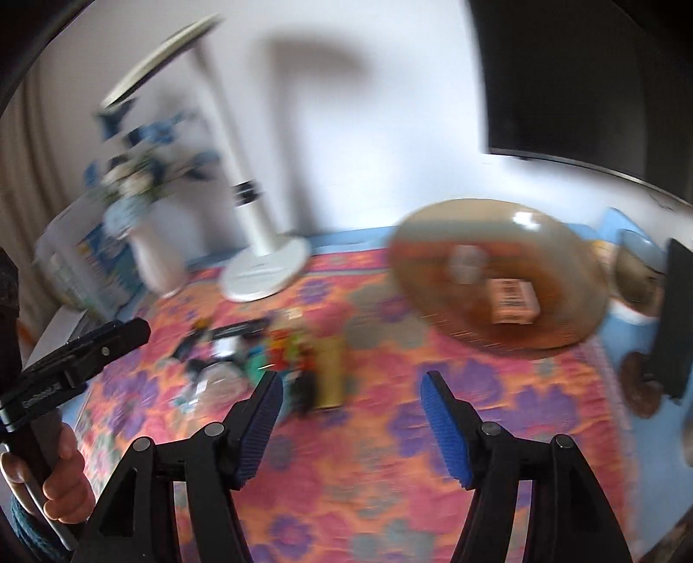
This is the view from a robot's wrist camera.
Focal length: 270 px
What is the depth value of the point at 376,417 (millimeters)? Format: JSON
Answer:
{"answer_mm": 227}
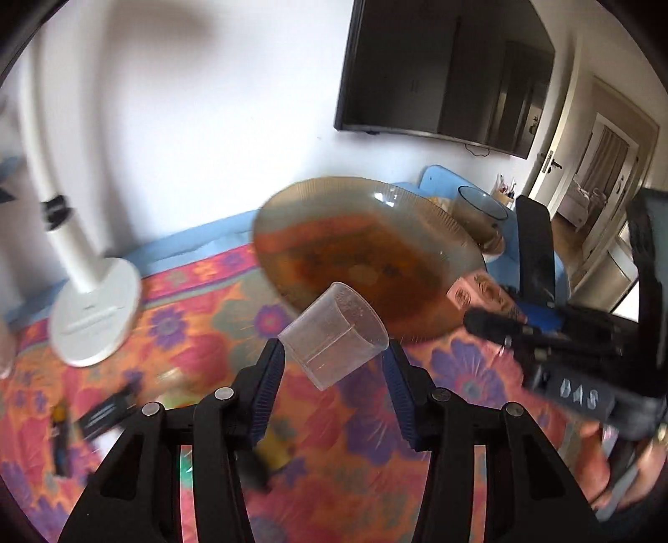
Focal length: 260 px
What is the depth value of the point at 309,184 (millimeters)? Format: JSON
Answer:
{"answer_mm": 331}
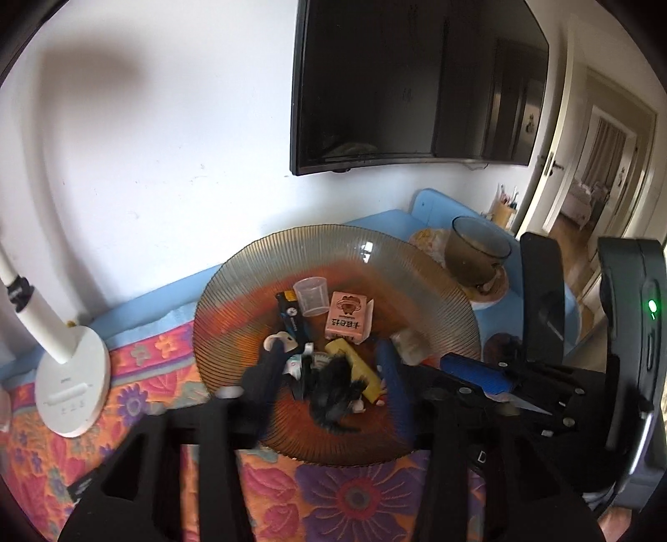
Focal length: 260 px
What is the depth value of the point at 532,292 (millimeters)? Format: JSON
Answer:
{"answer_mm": 224}
